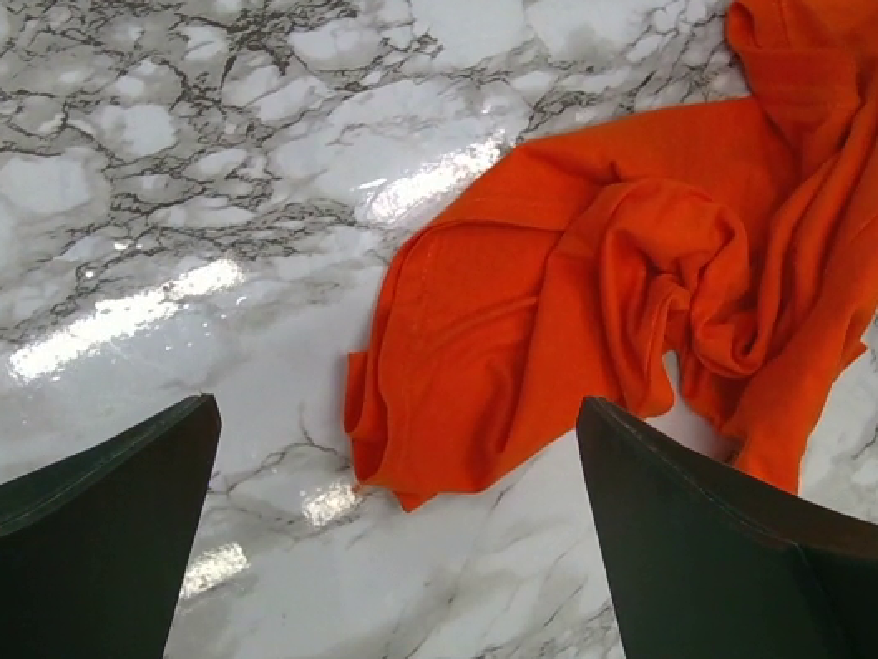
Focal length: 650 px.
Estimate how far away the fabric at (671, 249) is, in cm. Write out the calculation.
Physical size ≈ 17.5 cm
Edge pixels: (589, 130), (805, 443)
Apparent size = √((805 − 589)² + (443 − 130)²) = 380 px
Distance = focal length × physical size / apparent size = 650 × 17.5 / 380 = 29.9 cm
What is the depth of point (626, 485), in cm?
11.7
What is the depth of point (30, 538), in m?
0.080
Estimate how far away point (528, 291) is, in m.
0.311
